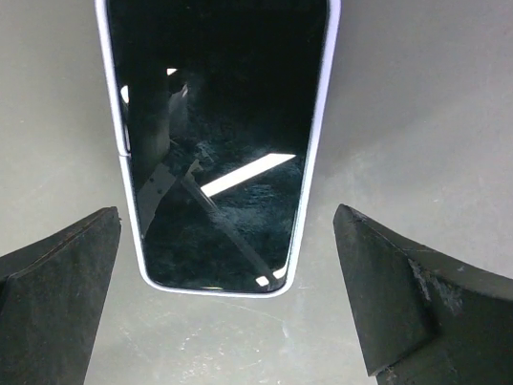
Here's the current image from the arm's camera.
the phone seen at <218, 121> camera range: 13.6 centimeters.
